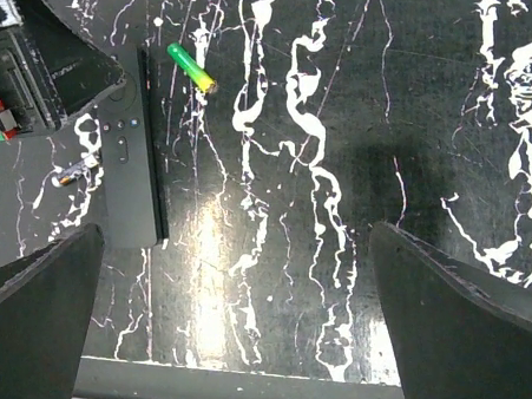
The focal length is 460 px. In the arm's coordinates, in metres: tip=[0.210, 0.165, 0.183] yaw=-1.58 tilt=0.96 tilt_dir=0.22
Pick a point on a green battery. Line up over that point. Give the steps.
Green battery: pixel (205, 84)
Where the gripper would land: (321, 219)
Gap right in the picture ≈ -0.078 m
Gap up in the picture ≈ 0.095 m
Picture right, in the arm's axes = (cos(yaw), sin(yaw)) = (cos(-1.58), sin(-1.58)) = (-0.009, -1.000)
Picture up, in the arm's axes = (-sin(yaw), cos(yaw)) = (1.000, -0.009)
Move = gap right × picture right + gap up × picture up = -0.078 × (-0.009, -1.000) + 0.095 × (1.000, -0.009) = (0.096, 0.077) m
Goal = tip + move = (0.210, 0.165) + (0.096, 0.077) = (0.306, 0.242) m
Distance to move = √(0.096² + 0.077²) = 0.123 m
Already lined up (within 0.02 m)? 0.123 ≥ 0.02, so no
